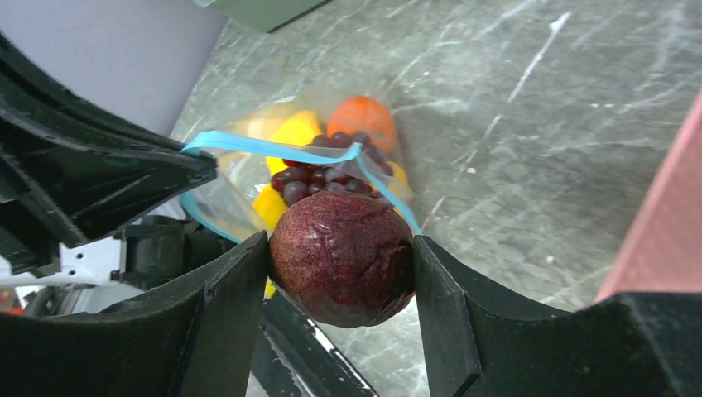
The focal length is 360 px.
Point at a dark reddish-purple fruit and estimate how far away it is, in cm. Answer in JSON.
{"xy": [342, 270], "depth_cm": 12.5}
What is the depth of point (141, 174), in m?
0.199
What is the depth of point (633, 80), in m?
0.310
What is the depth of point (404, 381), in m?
0.376
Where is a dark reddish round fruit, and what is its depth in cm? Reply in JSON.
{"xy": [337, 138], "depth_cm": 35.7}
